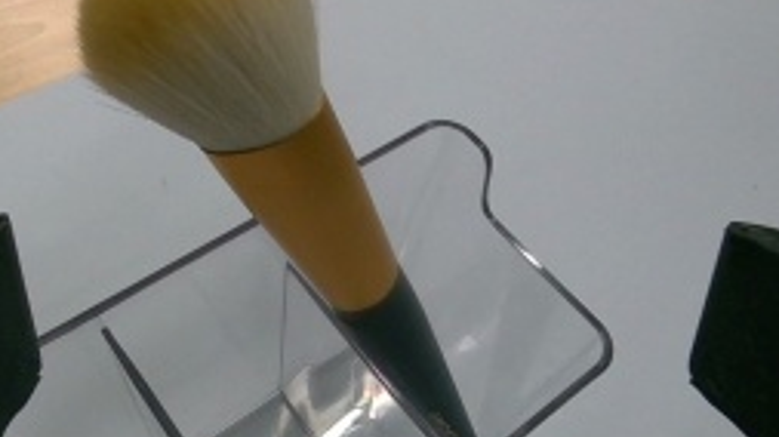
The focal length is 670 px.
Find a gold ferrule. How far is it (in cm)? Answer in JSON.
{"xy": [297, 180], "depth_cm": 10.4}
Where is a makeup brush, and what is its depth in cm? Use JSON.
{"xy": [198, 26], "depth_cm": 7.7}
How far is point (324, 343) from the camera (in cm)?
20.6
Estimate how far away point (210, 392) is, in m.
0.191
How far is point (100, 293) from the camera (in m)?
0.230
